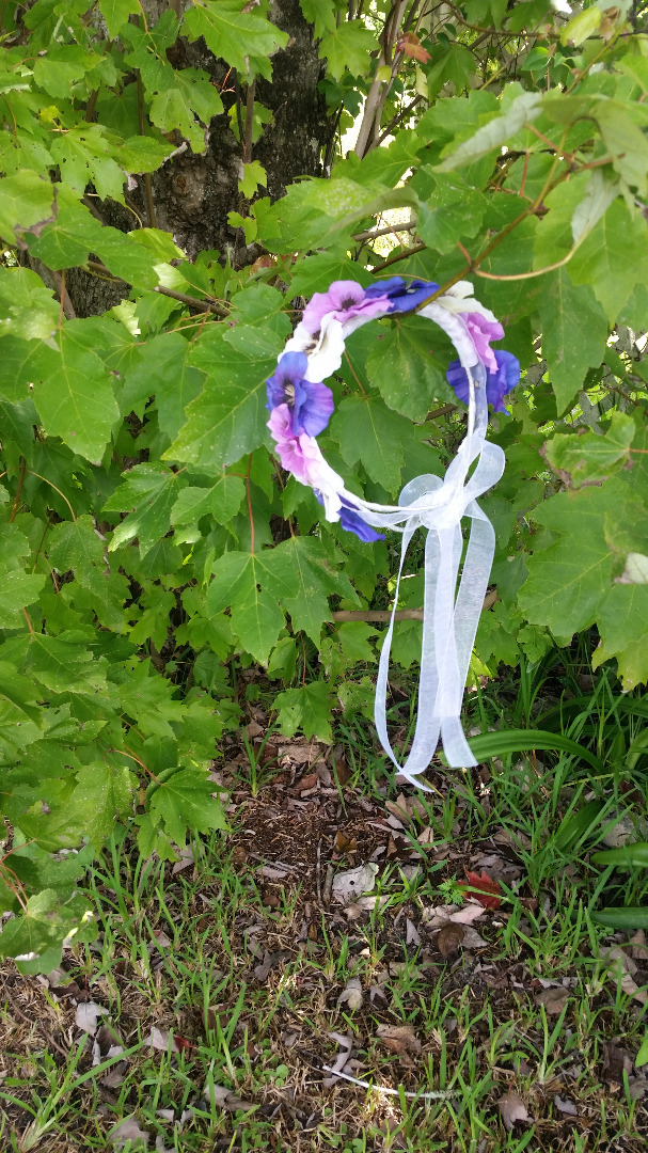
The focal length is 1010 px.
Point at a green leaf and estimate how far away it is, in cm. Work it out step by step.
Position in the image: (571, 561)
Opposite edges: (551, 631), (591, 488)
Apparent size = √((591 − 551)² + (631 − 488)²) = 148 px
Physical size ≈ 13.1 cm
Distance = focal length × physical size / apparent size = 1010 × 13.1 / 148 = 89.4 cm
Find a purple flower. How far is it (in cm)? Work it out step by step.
Position in the image: (300, 395)
Opposite edges: (280, 359), (319, 431)
Apparent size = √((319 − 280)² + (431 − 359)²) = 82 px
Physical size ≈ 5.5 cm
Distance = focal length × physical size / apparent size = 1010 × 5.5 / 82 = 67.7 cm
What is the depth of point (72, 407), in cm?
82.3
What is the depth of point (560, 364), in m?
0.755
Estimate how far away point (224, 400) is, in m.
0.771
